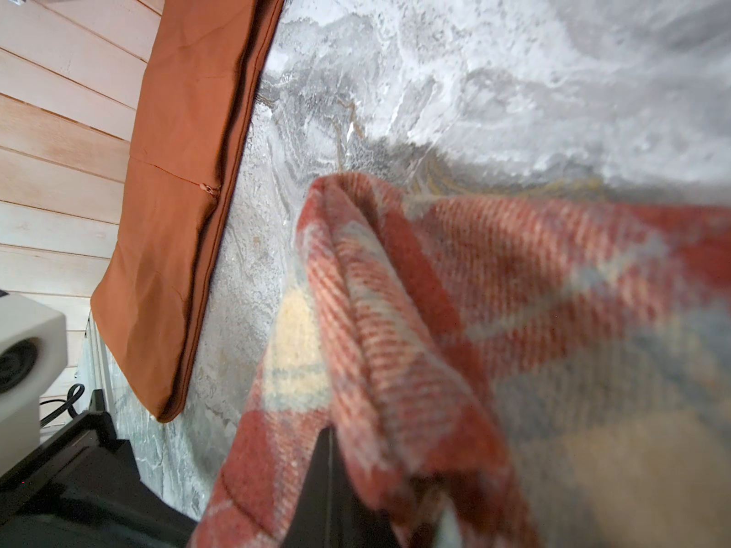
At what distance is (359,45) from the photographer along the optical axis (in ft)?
0.442

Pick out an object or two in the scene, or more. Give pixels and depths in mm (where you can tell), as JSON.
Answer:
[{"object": "plain rust-orange skirt", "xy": [185, 190], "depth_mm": 236}, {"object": "plaid skirt", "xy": [442, 308]}]

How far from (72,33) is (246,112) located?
0.382 metres

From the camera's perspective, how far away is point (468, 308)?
0.087 meters

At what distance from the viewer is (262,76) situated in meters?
0.193

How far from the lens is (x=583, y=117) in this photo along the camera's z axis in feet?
0.259

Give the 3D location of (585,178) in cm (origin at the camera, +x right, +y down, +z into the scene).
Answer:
(5.3, -2.1, 7.7)

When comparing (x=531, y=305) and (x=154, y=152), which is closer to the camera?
(x=531, y=305)

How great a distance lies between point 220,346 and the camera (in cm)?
19.3

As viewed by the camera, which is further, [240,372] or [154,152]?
[154,152]

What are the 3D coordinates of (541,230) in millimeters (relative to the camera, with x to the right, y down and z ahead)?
(42, -10, 77)

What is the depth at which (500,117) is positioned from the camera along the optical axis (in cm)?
9.2

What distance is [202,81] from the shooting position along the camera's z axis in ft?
0.780

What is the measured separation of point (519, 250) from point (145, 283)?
0.312 m

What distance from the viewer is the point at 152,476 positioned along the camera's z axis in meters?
0.246

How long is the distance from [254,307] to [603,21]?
6.71 inches

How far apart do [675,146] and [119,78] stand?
22.75 inches
